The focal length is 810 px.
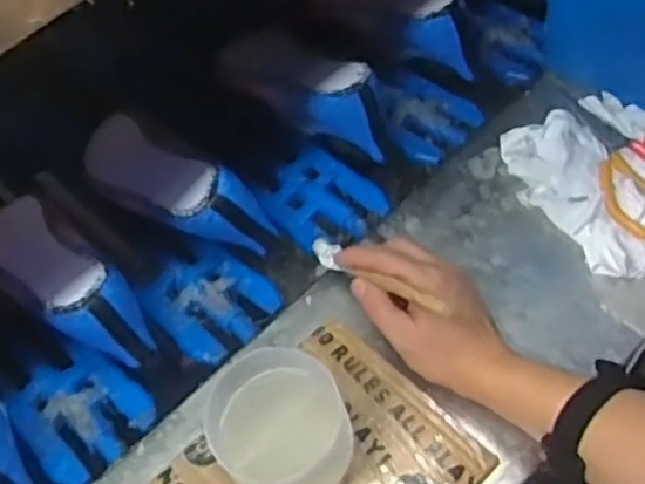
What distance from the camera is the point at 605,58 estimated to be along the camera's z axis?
2.416 ft

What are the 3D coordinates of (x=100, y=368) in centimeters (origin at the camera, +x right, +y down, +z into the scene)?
(-19.2, 11.1, 73.2)

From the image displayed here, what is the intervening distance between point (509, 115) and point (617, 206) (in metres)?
0.176

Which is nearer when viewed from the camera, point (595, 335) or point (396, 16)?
point (595, 335)

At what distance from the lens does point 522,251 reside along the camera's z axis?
0.690m

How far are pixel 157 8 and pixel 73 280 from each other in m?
0.479

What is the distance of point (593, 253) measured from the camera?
0.664 m

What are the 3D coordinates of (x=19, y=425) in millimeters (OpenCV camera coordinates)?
(-248, 153, 700)

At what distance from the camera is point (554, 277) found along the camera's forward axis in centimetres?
66.7

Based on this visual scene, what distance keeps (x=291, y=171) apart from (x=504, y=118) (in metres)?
0.222

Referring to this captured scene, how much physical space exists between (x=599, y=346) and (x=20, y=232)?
0.500 meters

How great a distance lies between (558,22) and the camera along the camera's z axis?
0.742m

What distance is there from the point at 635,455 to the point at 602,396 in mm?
54

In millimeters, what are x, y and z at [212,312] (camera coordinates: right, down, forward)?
(-95, 63, 733)

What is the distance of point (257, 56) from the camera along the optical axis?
0.843 meters

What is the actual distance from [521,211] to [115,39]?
0.572 meters

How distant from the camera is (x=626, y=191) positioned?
0.686 meters

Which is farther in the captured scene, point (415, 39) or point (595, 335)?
point (415, 39)

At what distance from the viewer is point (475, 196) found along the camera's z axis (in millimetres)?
734

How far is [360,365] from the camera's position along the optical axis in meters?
0.632
